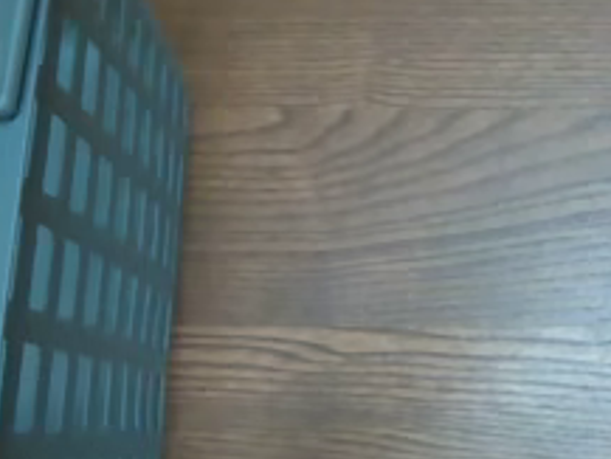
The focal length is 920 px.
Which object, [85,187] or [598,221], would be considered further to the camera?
[598,221]

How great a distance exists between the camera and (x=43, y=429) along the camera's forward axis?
30.0 cm

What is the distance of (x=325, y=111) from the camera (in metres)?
0.52

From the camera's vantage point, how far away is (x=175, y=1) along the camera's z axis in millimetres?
552

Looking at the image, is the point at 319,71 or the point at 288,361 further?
the point at 319,71

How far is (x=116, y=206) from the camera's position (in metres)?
0.38

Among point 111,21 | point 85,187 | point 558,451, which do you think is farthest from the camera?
point 558,451

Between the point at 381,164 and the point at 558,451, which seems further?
the point at 381,164

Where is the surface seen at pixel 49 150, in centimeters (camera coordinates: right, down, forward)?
(-7.8, -2.5, 29.5)

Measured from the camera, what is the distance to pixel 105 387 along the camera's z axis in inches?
14.45

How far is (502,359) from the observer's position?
1.539 ft

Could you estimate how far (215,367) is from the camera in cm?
49.8

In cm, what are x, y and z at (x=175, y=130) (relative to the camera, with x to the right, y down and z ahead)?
(-6.4, -5.0, 47.2)

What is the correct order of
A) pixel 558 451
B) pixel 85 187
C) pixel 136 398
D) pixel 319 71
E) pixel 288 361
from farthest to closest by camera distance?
pixel 319 71 → pixel 288 361 → pixel 558 451 → pixel 136 398 → pixel 85 187

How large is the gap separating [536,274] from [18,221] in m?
0.31

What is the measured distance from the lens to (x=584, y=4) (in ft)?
1.65

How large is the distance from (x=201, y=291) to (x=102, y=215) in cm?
15.7

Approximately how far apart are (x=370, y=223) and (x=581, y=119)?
0.426 ft

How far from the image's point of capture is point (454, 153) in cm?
49.8

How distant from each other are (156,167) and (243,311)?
10.5 cm

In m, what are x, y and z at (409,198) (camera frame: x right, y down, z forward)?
(0.058, -0.017, 0.498)

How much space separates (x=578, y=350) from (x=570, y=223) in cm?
6.7

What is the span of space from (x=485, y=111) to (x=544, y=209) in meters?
0.07
